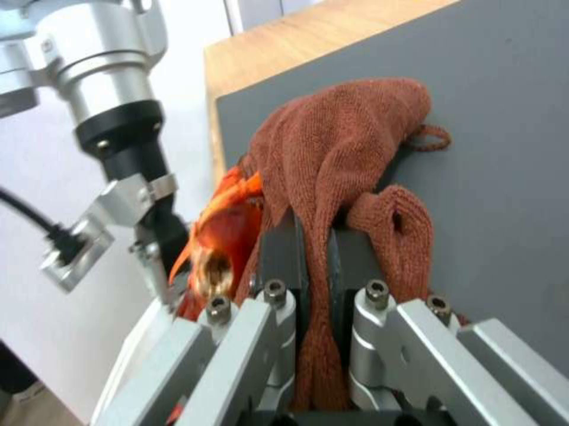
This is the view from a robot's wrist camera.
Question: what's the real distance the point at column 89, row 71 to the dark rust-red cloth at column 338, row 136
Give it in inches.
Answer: 8.7 in

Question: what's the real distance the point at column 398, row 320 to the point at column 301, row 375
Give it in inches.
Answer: 1.6 in

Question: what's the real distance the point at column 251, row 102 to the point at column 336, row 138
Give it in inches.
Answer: 7.7 in

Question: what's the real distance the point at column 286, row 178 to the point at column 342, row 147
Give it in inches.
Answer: 1.1 in

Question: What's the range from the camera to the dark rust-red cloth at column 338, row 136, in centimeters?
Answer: 14.6 cm

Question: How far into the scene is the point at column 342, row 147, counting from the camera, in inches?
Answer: 5.3 in

